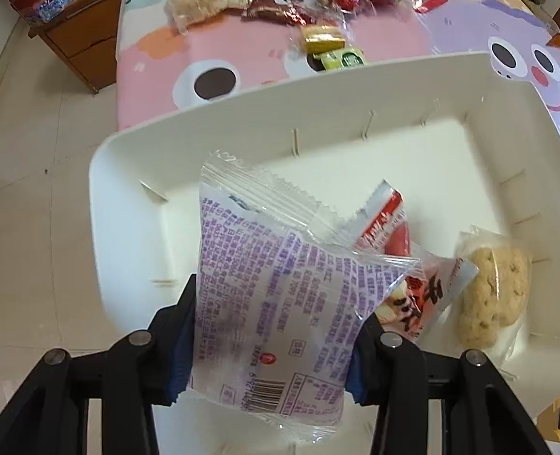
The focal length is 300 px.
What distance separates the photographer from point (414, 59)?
15.5cm

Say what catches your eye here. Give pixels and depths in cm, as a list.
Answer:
- white bin (360,107): 19.0 cm
- purple-printed packet (278,296): 7.8 cm

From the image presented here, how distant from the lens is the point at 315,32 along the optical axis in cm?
23.8

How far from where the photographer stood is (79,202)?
94.5 cm

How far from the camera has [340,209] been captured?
220mm

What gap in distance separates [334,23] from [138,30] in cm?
23.9

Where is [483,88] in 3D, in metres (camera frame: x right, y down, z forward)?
(0.173, -0.111, 0.186)

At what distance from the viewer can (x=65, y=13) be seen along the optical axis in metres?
0.598

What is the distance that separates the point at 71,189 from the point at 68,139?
0.256m

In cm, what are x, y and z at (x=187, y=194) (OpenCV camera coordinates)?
(-7.3, -2.5, 22.6)

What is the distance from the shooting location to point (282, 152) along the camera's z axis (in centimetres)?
22.0

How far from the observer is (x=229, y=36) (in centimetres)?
26.5

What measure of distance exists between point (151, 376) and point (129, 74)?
1.031ft

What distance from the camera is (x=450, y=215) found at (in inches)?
8.42

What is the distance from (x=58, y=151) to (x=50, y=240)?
396 mm

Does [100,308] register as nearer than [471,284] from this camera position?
No

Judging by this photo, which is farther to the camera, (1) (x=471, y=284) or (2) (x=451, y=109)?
(2) (x=451, y=109)

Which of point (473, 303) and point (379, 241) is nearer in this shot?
point (379, 241)
